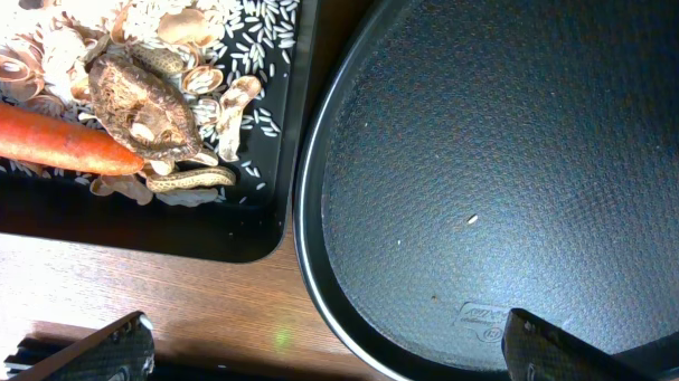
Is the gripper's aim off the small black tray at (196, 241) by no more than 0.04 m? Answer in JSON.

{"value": false}

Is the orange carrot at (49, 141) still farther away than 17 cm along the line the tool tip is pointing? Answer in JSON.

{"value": false}

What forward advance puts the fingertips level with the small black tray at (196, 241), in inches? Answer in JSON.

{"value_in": 4}

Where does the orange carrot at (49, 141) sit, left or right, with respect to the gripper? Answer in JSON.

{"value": "left"}

